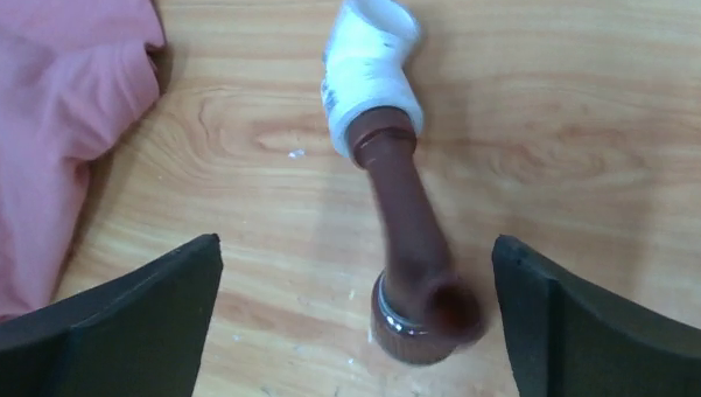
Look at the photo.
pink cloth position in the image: (x=5, y=104)
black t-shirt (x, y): can't see any black t-shirt
